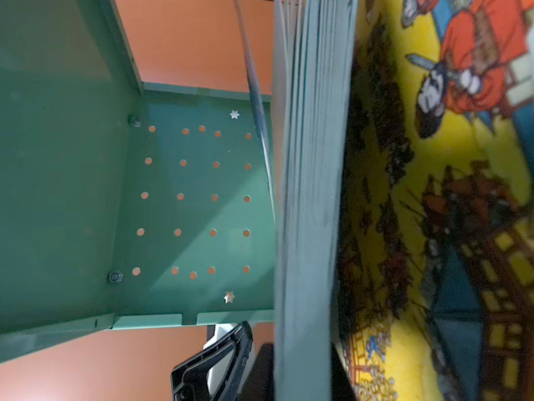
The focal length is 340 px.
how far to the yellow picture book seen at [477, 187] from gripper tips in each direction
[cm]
right 4.1, up 5.0 and forward 0.5

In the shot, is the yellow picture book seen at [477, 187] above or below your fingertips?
above

